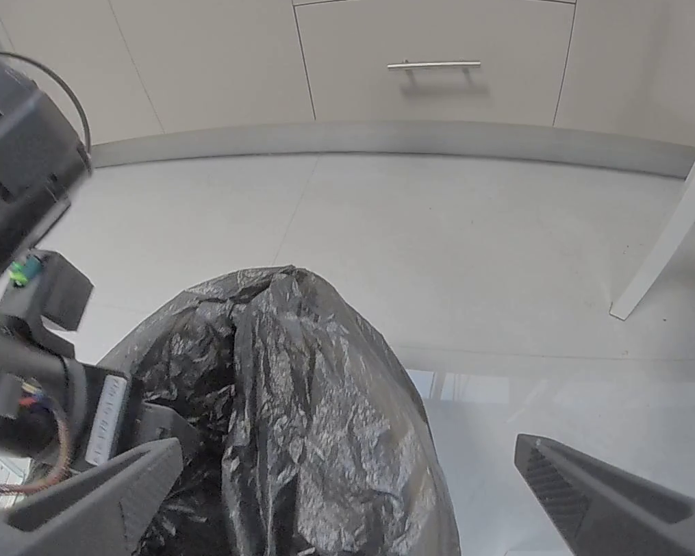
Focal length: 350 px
What is the depth value of pixel (x=414, y=552)?

12.3cm

I'm trying to tell which is farther from the camera, pixel (x=305, y=446) or pixel (x=229, y=202).

pixel (x=229, y=202)

Checking: how far is pixel (x=122, y=333) from my camera right now?

52.5cm

How far is pixel (x=414, y=552) located from pixel (x=229, y=202)?

71.2cm

Estimate how far from the lens pixel (x=271, y=256) is.

60.1cm

